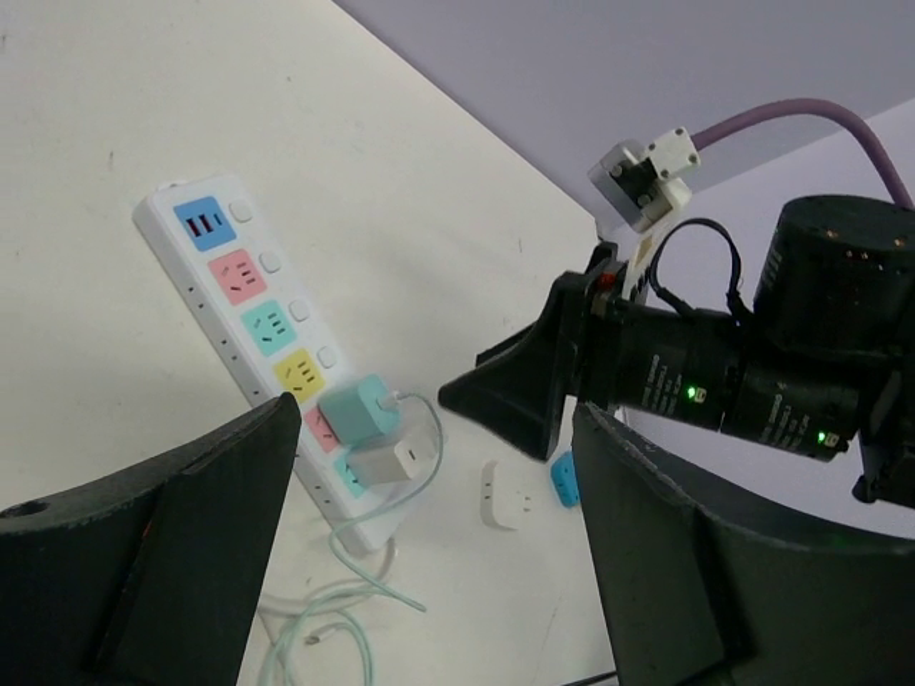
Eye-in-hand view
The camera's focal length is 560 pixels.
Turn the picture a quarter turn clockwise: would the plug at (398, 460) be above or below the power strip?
below

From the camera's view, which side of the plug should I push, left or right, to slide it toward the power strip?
right

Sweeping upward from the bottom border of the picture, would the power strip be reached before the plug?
no

